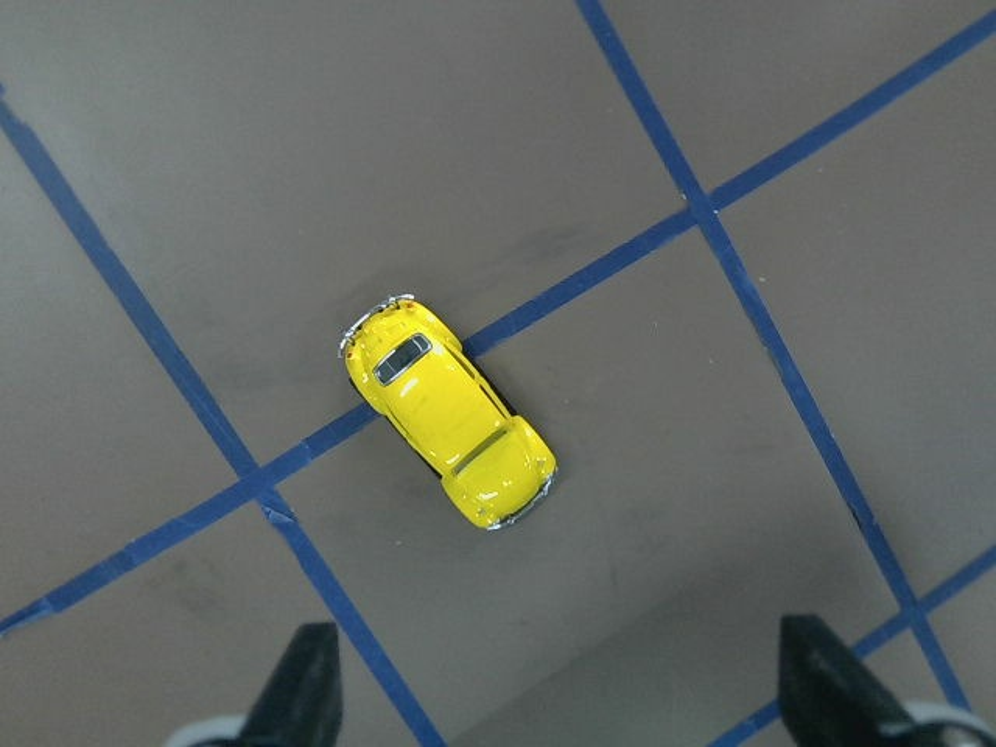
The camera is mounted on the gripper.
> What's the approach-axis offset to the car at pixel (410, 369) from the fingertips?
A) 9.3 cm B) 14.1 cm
B
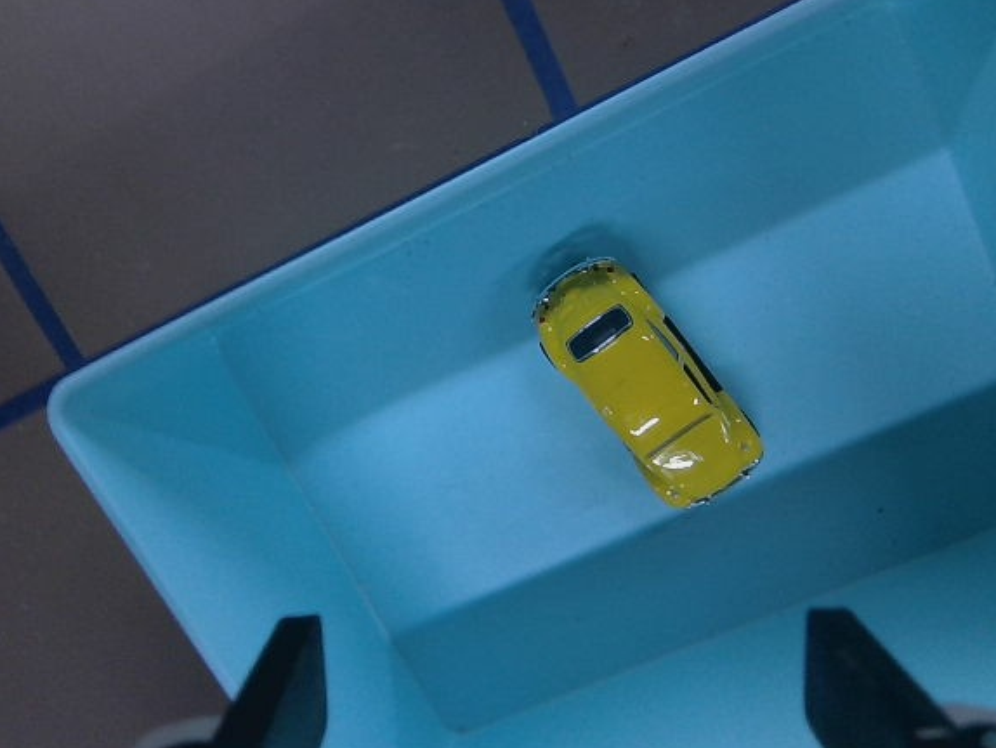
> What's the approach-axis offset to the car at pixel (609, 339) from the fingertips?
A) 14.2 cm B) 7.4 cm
A
